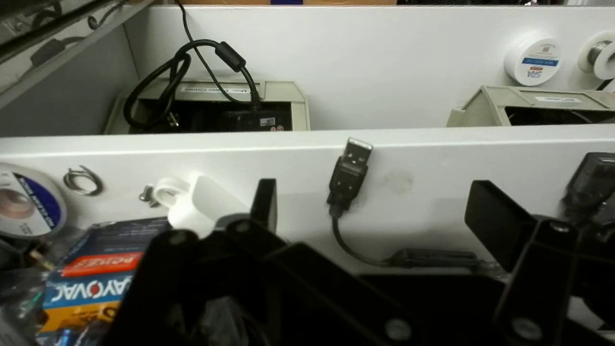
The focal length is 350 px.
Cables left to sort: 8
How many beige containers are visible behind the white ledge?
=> There are two beige containers visible behind the white ledge.
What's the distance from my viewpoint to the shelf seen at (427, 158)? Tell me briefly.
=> Depth: 0.182 metres.
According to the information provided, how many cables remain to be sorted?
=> 8 cables
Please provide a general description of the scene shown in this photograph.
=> The photograph shows a cluttered white storage area or work surface, with dark gripper parts in the foreground. A black cable with a metal-tipped plug lies near the centre, and a battery package rests at the lower left. Behind a white ledge are beige containers, one with a black cable draped over it, and some small spools.
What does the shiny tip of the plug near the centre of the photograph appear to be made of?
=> The shiny tip appears to be made of metal.
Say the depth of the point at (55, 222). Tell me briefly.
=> The depth is 0.187 metres.
